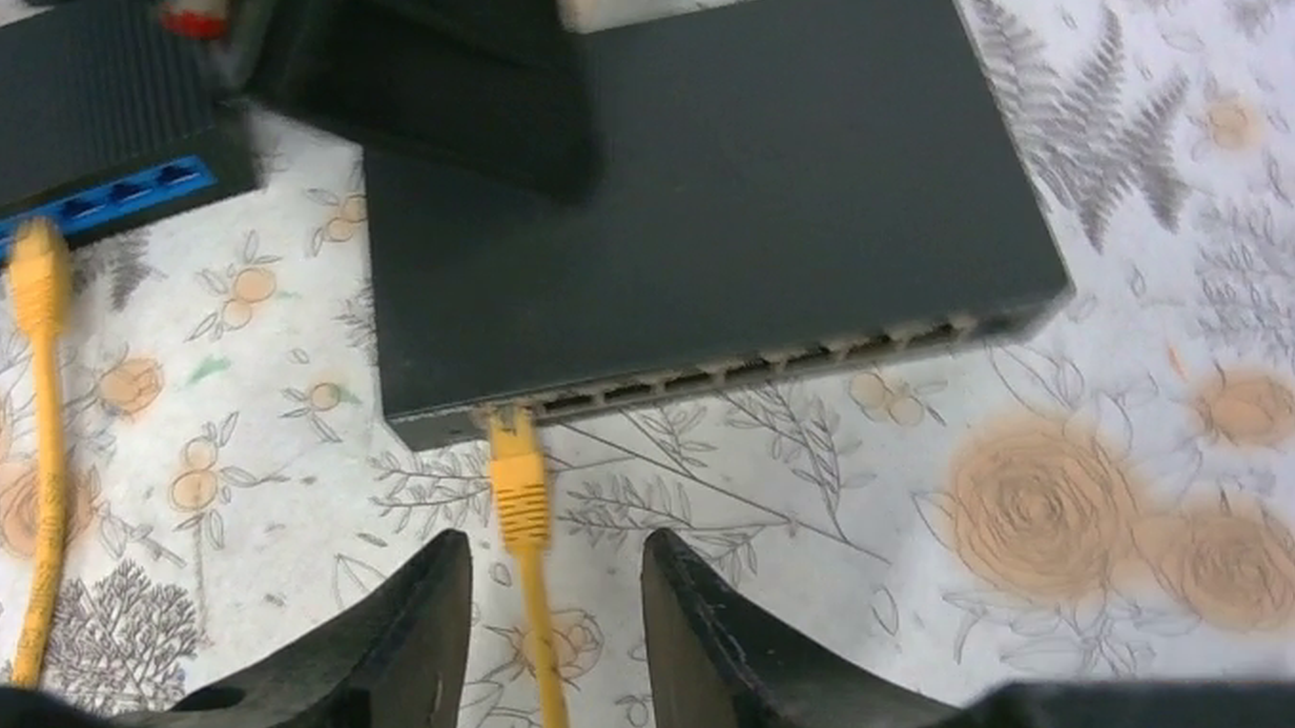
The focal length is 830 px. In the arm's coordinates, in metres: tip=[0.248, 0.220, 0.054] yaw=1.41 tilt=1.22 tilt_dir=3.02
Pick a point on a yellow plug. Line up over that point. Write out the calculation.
Yellow plug: pixel (513, 479)
Going straight down, the gripper lands at: (585, 593)
Gap right in the image ~ -0.014 m
Gap up in the image ~ 0.023 m
Image right, in the arm's axes = (cos(yaw), sin(yaw)) = (cos(1.41), sin(1.41)) = (0.160, 0.987)
Image up, in the arm's axes = (-sin(yaw), cos(yaw)) = (-0.987, 0.160)
Move = gap right * image right + gap up * image up = -0.014 * (0.160, 0.987) + 0.023 * (-0.987, 0.160) = (-0.025, -0.010) m
Goal = tip + move = (0.248, 0.220) + (-0.025, -0.010) = (0.223, 0.210) m
Length of the move = sqrt((-0.025)**2 + (-0.010)**2) = 0.027 m
Lined up before the move (within 0.02 m)? 0.027 >= 0.02, so no
